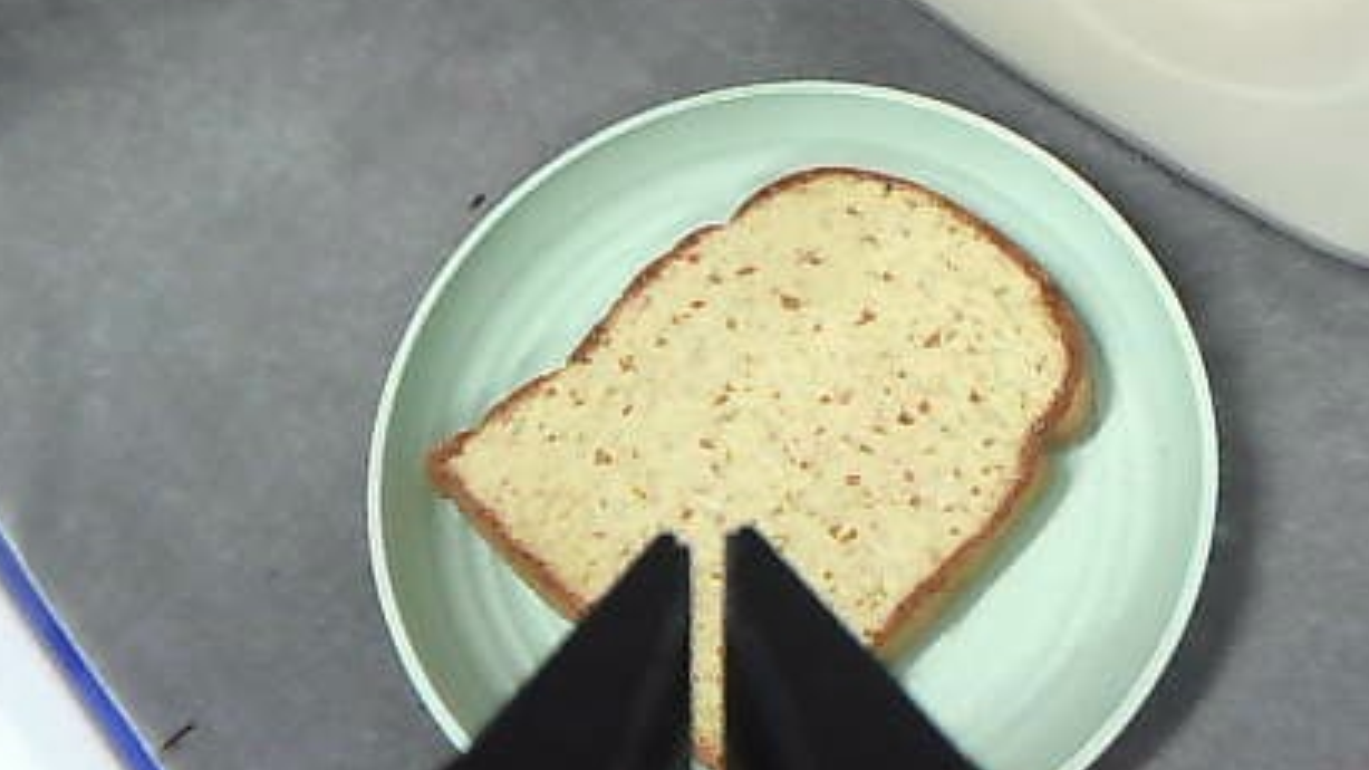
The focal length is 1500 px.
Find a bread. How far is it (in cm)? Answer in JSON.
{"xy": [848, 369], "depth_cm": 36.6}
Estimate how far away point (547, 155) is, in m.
0.440
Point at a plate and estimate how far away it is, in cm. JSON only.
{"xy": [1042, 661], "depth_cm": 34.1}
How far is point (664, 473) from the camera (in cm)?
36.0
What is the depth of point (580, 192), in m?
0.403
